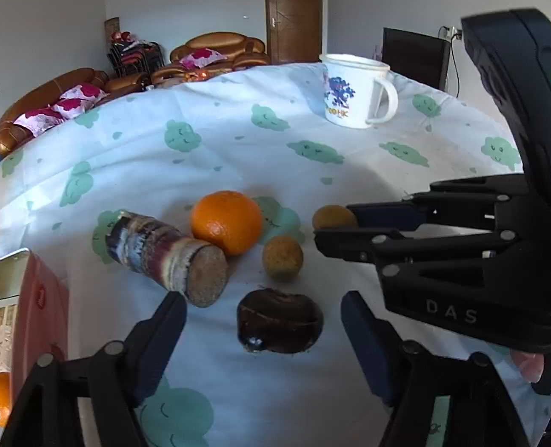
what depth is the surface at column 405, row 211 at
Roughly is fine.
around 14 centimetres

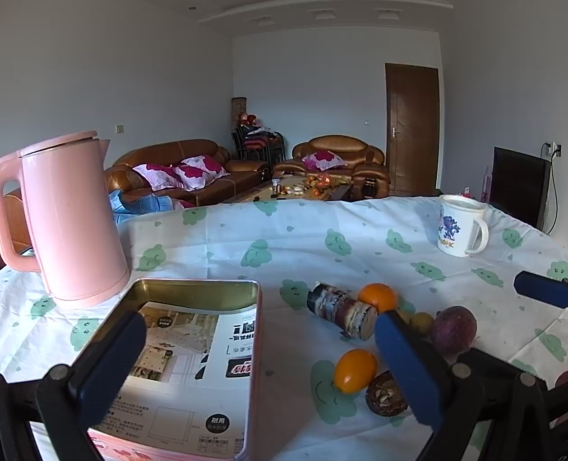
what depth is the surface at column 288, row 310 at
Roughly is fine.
around 32 centimetres

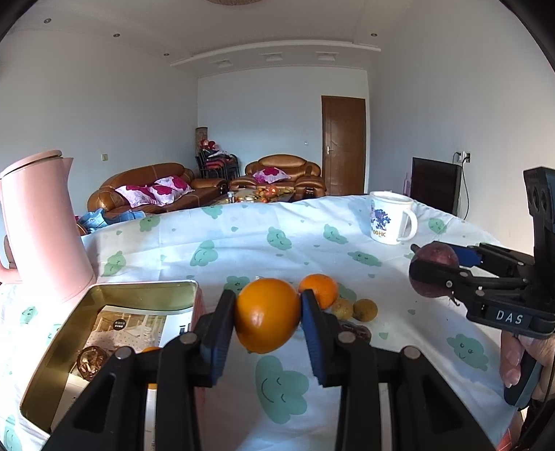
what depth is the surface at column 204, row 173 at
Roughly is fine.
around 394 centimetres

